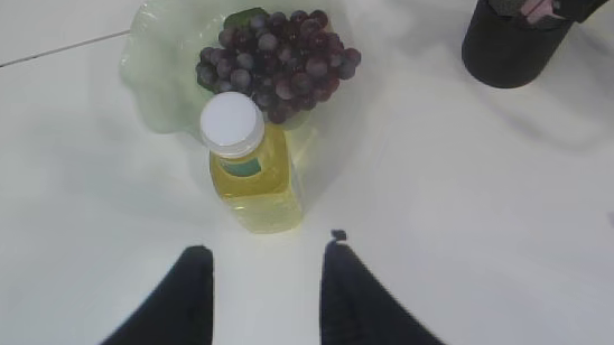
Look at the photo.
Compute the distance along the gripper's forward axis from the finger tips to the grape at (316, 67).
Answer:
36.4 cm
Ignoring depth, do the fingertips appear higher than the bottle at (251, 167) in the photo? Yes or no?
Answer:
no
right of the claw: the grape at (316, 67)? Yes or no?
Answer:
yes
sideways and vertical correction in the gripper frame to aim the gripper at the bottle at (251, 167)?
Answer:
0.8 cm to the left, 8.0 cm down
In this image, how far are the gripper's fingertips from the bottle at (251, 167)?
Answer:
26.5 cm
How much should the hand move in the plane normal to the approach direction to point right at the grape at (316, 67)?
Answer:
4.6 cm to the right, 3.6 cm down
